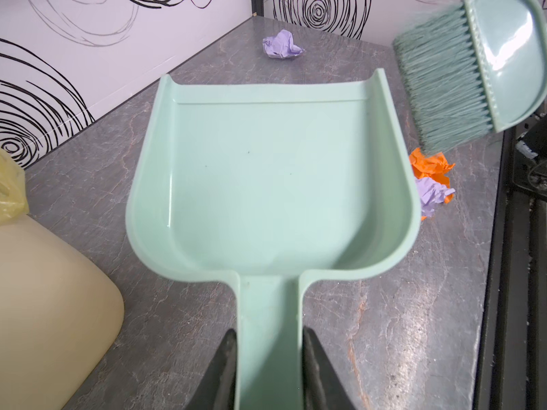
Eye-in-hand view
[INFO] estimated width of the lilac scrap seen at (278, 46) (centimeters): 7
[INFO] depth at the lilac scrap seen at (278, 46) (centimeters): 57
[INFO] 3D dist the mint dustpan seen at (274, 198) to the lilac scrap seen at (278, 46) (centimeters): 57
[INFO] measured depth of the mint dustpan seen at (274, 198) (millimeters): 138
